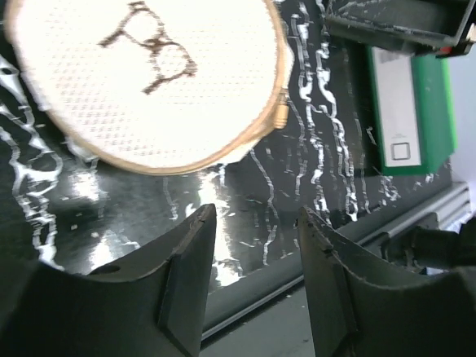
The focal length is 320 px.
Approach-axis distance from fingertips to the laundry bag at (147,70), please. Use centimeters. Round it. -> 9 centimeters
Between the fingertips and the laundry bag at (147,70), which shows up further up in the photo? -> The laundry bag at (147,70)
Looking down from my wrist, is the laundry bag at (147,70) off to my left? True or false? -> True
